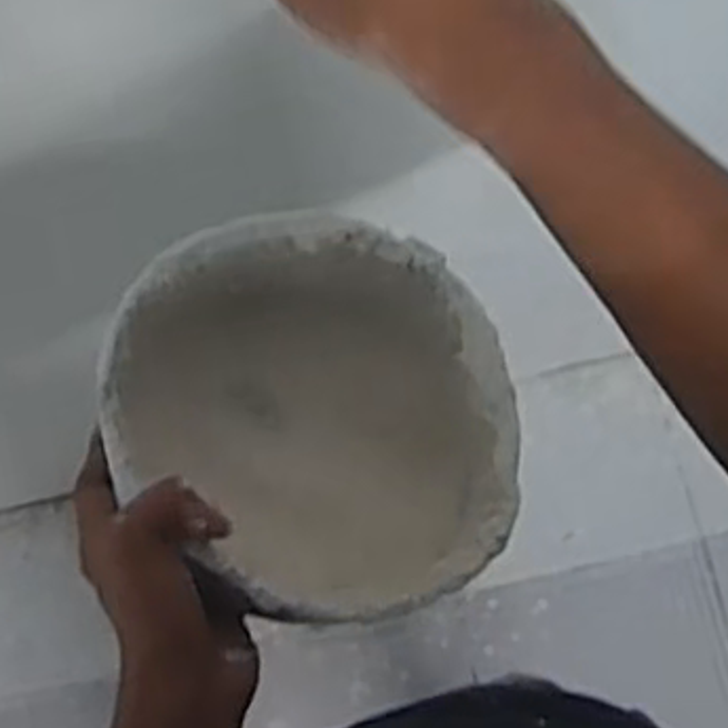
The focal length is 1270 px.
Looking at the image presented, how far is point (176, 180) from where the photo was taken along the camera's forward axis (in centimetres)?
138.0

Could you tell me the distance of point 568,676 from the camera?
1375mm

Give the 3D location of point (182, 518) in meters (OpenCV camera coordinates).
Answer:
(-0.073, 0.062, 0.507)

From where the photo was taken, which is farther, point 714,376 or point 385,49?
point 714,376

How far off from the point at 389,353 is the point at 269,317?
62mm

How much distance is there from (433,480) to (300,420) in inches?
2.83

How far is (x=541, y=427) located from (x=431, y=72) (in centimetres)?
114.8

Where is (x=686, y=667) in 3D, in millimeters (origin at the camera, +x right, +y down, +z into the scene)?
(334, 315, 1318)

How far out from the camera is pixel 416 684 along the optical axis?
1410 mm

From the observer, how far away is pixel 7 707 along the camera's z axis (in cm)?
142.0

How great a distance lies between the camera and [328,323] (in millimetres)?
625

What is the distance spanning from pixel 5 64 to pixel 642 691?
92.2 centimetres

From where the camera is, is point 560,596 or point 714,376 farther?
point 560,596

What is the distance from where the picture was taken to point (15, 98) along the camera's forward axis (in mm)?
1298

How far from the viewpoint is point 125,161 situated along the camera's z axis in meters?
1.358

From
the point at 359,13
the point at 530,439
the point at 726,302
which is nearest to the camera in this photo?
the point at 359,13

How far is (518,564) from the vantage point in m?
1.496

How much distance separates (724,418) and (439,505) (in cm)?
21.4

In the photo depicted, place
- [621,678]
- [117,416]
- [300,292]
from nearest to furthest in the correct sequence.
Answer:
[117,416]
[300,292]
[621,678]

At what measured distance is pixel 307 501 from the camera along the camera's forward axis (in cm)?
62.9

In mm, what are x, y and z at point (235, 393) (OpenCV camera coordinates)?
(-63, 15, 623)

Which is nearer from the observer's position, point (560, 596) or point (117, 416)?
point (117, 416)

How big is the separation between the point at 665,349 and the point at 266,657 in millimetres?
1088
